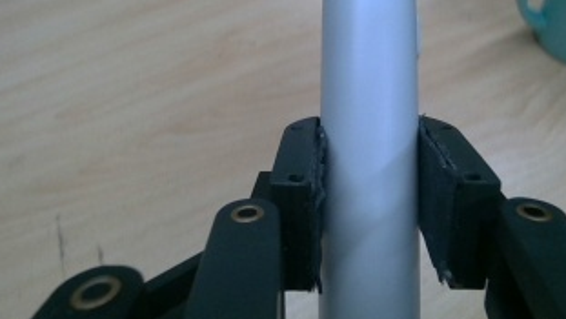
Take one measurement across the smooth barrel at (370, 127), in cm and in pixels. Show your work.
Real size ≈ 2.2 cm
Edges: (324, 127), (415, 127)
Size in pixels = 415 − 324 = 91 px
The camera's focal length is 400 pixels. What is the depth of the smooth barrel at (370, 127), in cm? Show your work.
Depth = focal length × real size / size in pixels = 400 × 2.2 / 91 = 9.7 cm
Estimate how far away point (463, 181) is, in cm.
7.4
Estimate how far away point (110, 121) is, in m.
0.284
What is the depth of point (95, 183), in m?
0.258
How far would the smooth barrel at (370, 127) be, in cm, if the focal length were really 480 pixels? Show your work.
Depth = focal length × real size / size in pixels = 480 × 2.2 / 91 = 11.6 cm
